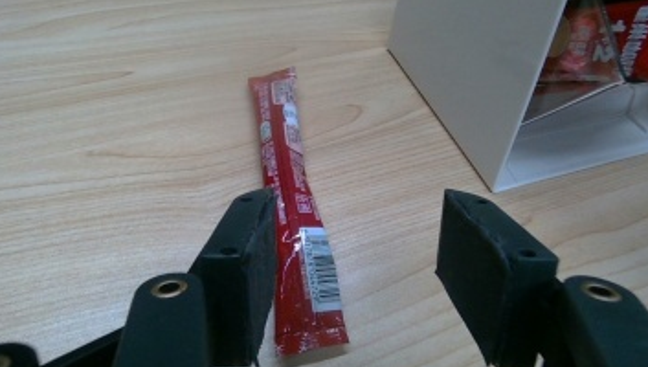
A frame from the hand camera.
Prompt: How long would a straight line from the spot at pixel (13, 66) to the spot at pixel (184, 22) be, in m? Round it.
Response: 0.10

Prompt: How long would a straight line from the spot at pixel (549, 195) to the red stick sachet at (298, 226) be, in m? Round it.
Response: 0.13

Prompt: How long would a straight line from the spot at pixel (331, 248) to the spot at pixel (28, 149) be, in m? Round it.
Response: 0.15

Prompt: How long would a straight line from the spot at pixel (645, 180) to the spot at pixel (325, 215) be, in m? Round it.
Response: 0.18

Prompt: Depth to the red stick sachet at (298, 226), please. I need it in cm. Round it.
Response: 16

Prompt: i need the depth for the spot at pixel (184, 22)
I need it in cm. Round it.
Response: 26

